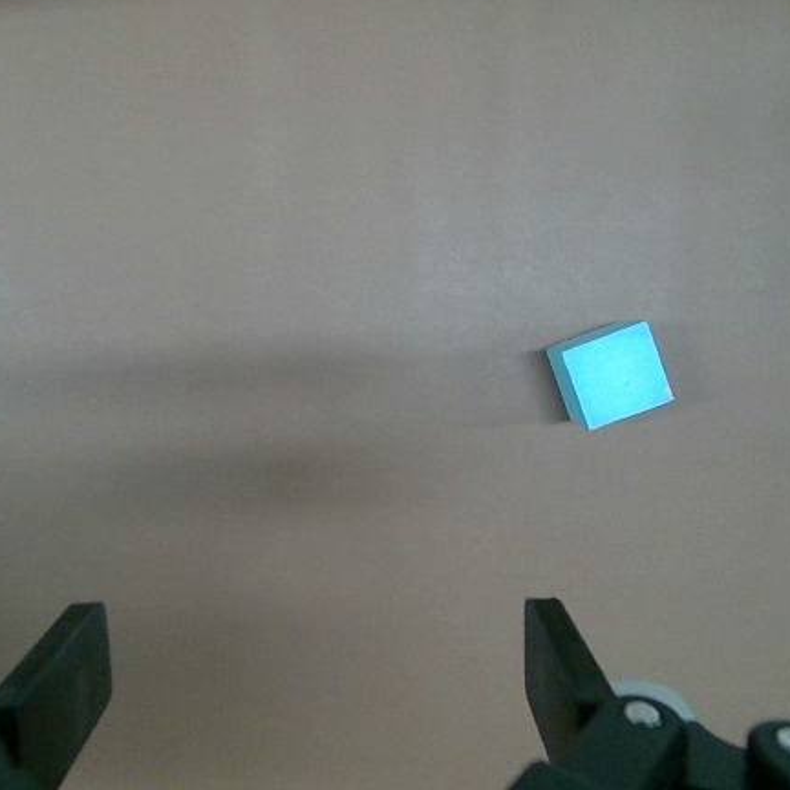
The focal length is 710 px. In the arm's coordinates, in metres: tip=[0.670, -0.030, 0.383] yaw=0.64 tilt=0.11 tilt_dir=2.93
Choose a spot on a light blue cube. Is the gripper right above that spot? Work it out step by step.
Light blue cube: pixel (609, 373)
Spot straight below the gripper: (382, 413)
Gap right in the picture ≈ 0.159 m
Gap up in the picture ≈ 0.031 m
Picture right, in the arm's axes = (cos(yaw), sin(yaw)) = (cos(0.64), sin(0.64)) = (0.802, 0.597)
Picture up, in the arm's axes = (-sin(yaw), cos(yaw)) = (-0.597, 0.802)
Move = gap right · picture right + gap up · picture up = 0.159 · (0.802, 0.597) + 0.031 · (-0.597, 0.802) = (0.109, 0.120) m
Goal = tip + move = (0.670, -0.030) + (0.109, 0.120) = (0.779, 0.090) m
Length of the move = √(0.109² + 0.120²) = 0.162 m
Lined up (within 0.02 m)? 0.162 ≥ 0.02, so no
